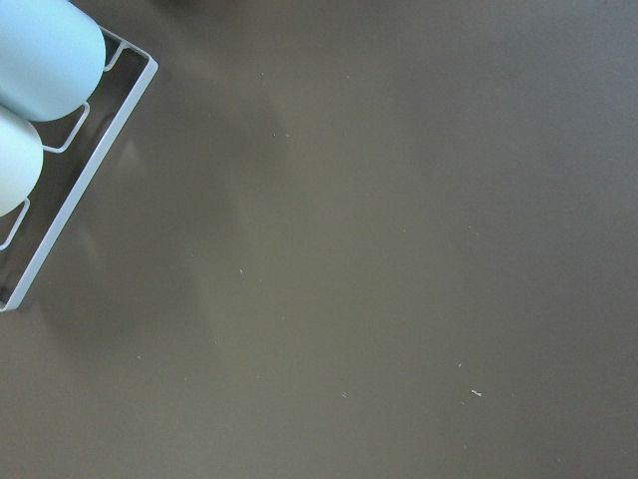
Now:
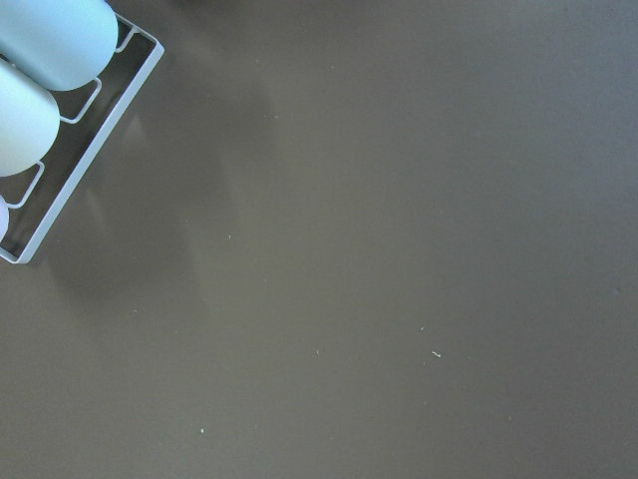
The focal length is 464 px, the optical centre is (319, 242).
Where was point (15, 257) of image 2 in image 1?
[3, 304]
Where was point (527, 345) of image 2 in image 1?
[577, 378]
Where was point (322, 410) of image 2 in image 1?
[352, 460]
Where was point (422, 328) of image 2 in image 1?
[459, 364]
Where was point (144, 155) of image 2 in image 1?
[140, 183]
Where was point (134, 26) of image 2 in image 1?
[123, 41]
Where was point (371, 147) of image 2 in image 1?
[393, 164]
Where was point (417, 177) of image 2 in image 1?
[446, 195]
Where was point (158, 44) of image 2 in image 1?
[150, 60]
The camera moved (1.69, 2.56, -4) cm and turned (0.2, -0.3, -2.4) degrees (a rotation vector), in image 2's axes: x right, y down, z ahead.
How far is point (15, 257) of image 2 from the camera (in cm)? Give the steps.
Same point in image 1: (3, 304)
Lens distortion: small
With the camera's turn undone = (3, 304) rotated by (-0.2, 0.3, 2.4) degrees = (4, 292)
Shift in y = 292 - 257 = 35 px
Pixels from centre = 292 - 242 = 50 px
Depth = (focal length × move down - pixels from centre × move ahead) / shift = (464 × 2.56 - 50 × (-4)) / 35 = (1187.84 - (-200)) / 35 = 1387.84 / 35 = 39.7 cm
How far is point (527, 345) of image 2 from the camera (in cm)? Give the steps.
Same point in image 1: (577, 378)
Lens distortion: small
With the camera's turn undone = (577, 378) rotated by (-0.2, 0.3, 2.4) degrees = (574, 391)
Shift in x = 574 - 527 = 47 px
Pixels from centre = 574 - 319 = 255 px
Depth = (focal length × move right - pixels from centre × move ahead) / shift = (464 × 1.69 - 255 × (-4)) / 47 = (784.16 - (-1020)) / 47 = 1804.16 / 47 = 38.4 cm
